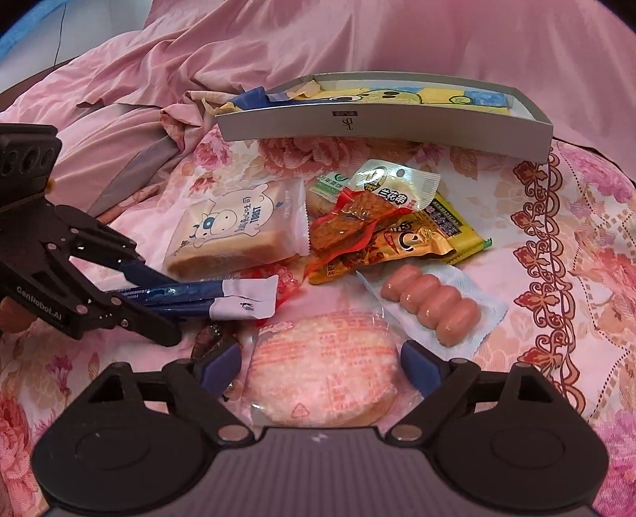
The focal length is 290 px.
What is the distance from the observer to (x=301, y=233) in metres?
0.214

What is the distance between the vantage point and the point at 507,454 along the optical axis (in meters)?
0.042

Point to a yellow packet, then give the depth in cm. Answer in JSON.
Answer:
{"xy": [449, 231], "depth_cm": 21.4}

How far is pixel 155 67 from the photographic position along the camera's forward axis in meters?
0.393

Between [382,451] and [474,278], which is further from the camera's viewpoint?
[474,278]

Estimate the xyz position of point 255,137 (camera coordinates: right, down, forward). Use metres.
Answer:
(-0.071, -0.153, 0.293)

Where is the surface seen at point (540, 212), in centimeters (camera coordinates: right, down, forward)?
(20.7, -6.0, 21.7)

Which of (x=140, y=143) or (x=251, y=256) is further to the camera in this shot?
(x=140, y=143)

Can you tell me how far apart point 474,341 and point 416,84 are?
0.412 m

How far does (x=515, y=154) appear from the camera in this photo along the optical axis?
18.7cm

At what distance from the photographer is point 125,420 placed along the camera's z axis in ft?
0.168

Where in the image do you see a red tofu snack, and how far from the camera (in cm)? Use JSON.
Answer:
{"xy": [350, 227], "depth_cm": 21.1}

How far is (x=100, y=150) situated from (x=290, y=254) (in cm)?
37.3

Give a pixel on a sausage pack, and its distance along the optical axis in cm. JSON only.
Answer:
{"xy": [431, 304], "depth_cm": 16.6}

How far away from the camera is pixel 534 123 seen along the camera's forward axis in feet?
0.526

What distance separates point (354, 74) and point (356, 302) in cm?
41.6

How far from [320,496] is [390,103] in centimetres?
25.0

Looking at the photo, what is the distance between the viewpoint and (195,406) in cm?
6.4

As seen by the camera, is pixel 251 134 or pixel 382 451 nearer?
pixel 382 451

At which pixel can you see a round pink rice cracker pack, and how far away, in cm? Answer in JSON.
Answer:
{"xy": [324, 378], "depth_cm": 11.3}

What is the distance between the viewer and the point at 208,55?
44.9cm
